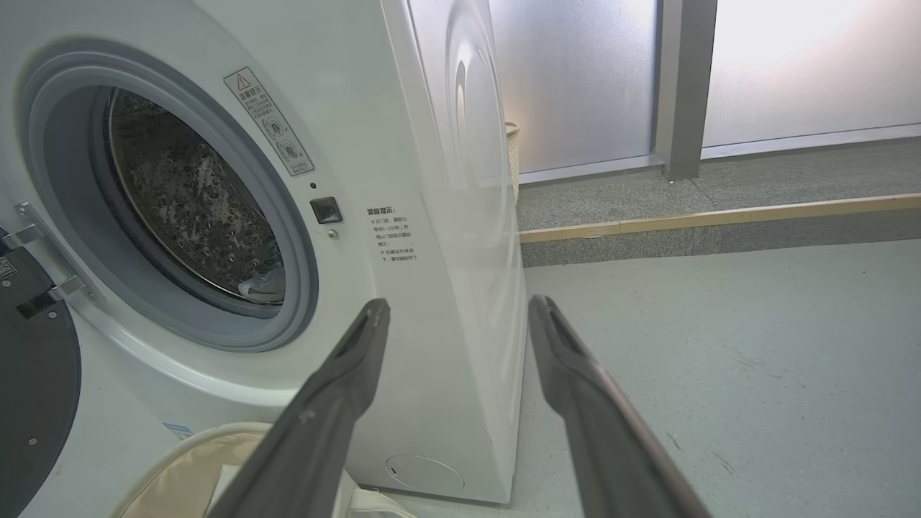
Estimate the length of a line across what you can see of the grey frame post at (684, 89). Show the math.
Real size ≈ 12.4 cm
Opposite edges: (658, 88), (708, 90)
Size in the image = sqrt((708 - 658)^2 + (90 - 88)^2) = 50 px
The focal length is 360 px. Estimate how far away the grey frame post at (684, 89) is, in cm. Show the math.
Distance from the camera = focal length * real size / size in the image = 360 * 12.4 / 50 = 89.3 cm
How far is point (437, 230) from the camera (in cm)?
26.4
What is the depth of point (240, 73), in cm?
24.5
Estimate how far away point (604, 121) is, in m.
1.07
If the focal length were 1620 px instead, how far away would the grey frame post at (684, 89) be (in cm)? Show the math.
Distance from the camera = focal length * real size / size in the image = 1620 * 12.4 / 50 = 401.8 cm
